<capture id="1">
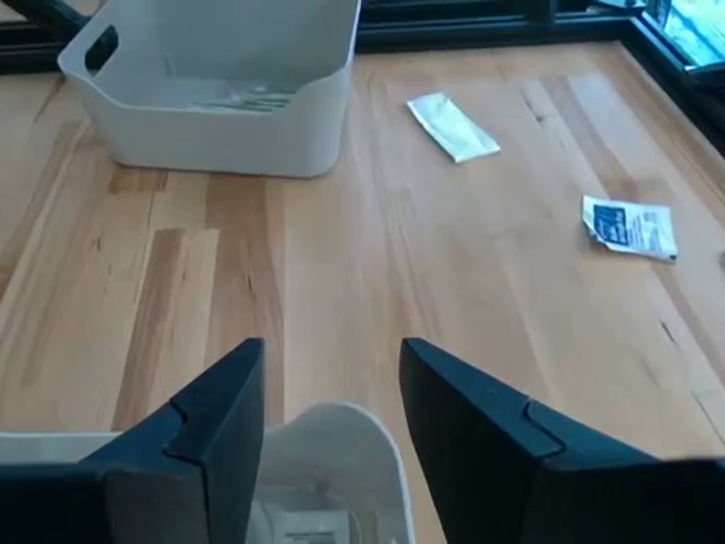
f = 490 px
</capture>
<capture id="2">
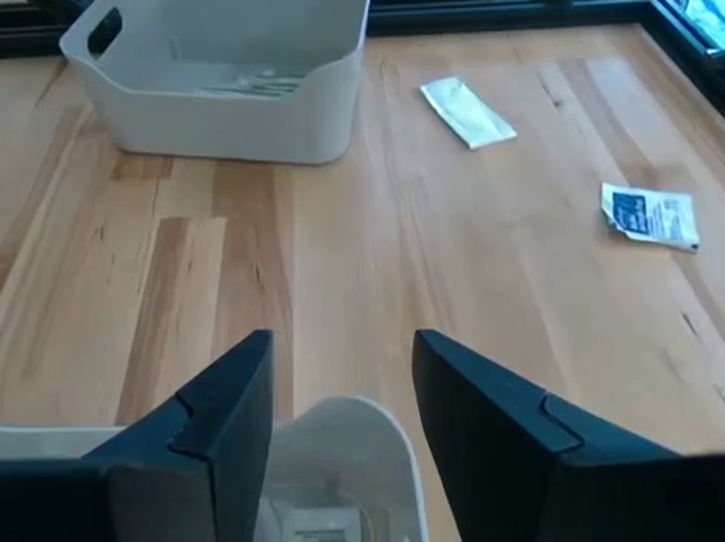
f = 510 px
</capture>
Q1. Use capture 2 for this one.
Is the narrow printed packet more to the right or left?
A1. Right

